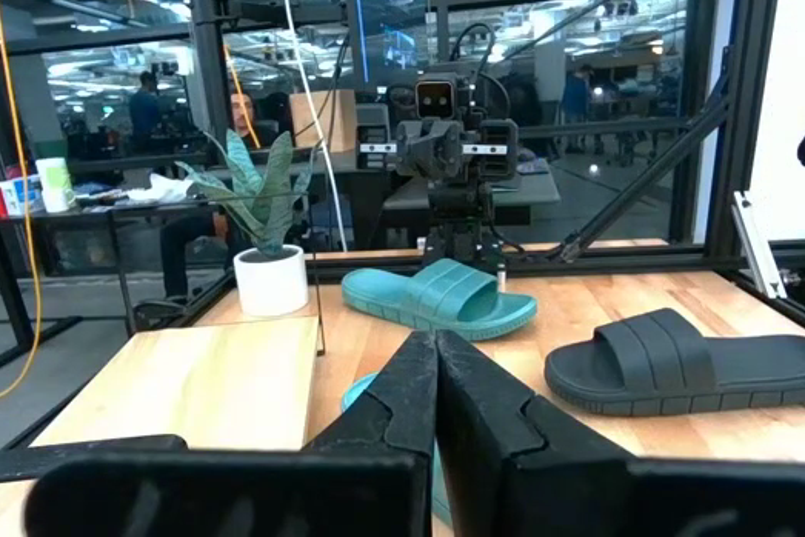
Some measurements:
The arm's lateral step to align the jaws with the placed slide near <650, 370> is 20.3 cm to the right.
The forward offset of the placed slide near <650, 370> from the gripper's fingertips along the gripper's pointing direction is 24.8 cm.
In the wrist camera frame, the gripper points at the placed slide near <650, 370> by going down.
